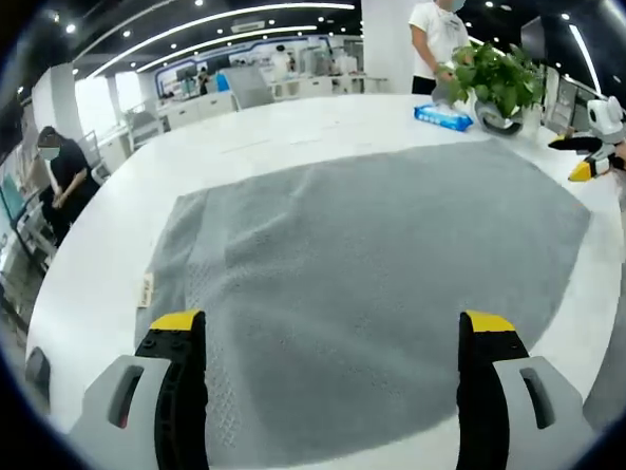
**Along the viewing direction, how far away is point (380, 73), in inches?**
Roughly 113.7 in from the viewpoint.

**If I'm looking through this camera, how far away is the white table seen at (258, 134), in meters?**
0.508 m from the camera.

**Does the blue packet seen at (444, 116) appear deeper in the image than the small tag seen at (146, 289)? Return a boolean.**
true

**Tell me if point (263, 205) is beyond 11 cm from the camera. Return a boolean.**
true

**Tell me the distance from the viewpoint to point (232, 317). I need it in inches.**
Point (232, 317) sits about 6.4 in away.

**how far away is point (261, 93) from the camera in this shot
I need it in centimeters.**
Looks like 146.2 cm.

